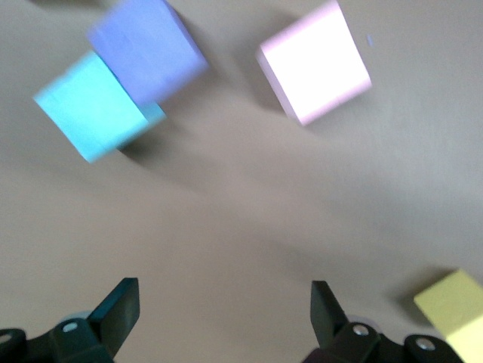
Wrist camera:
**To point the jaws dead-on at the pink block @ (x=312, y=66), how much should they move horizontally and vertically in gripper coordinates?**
The alignment correction needed for the pink block @ (x=312, y=66) in the gripper frame is 59 millimetres to the right and 142 millimetres up.

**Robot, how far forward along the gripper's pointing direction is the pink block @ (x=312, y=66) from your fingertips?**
The fingertips would draw level with the pink block @ (x=312, y=66) after a forward move of 57 millimetres.

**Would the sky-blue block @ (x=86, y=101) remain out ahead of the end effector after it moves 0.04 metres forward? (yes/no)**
Yes

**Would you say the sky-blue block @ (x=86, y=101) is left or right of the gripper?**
Relative to the end effector, the sky-blue block @ (x=86, y=101) falls on the left.

